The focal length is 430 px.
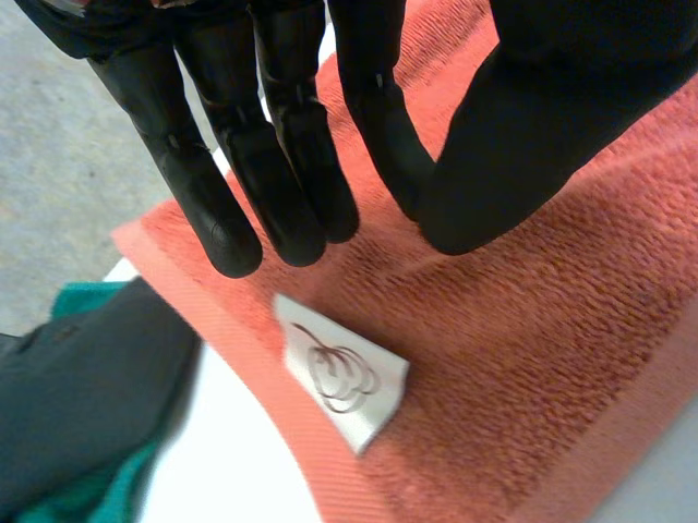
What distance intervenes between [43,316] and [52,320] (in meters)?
0.27

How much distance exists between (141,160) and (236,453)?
1.813 ft

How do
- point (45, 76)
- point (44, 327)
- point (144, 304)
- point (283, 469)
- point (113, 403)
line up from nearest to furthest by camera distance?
1. point (283, 469)
2. point (113, 403)
3. point (144, 304)
4. point (44, 327)
5. point (45, 76)

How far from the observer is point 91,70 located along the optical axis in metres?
0.55

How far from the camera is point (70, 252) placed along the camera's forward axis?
585 millimetres

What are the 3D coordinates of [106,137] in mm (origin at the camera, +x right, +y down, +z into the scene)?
(-331, -173, 576)

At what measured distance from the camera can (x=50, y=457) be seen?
6.70 inches

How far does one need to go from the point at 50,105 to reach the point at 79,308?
32.6 centimetres

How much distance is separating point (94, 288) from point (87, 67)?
34.0cm

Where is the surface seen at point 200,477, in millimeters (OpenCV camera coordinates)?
(-60, 85, 170)

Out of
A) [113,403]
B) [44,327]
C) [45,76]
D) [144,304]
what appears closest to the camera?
[113,403]

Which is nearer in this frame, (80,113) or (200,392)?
(200,392)

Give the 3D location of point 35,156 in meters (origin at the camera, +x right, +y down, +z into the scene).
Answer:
(-0.402, -0.140, 0.543)

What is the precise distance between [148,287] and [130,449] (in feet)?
0.30

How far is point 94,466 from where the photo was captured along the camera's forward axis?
176 mm

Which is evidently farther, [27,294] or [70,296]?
[27,294]

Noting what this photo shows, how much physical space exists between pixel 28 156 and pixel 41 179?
0.03 metres

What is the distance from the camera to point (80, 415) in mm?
183

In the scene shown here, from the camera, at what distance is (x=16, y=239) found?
1.810 ft

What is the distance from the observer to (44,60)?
527mm

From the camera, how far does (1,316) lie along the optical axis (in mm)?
562

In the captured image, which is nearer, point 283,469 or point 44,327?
point 283,469

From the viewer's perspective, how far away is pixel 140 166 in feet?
1.98
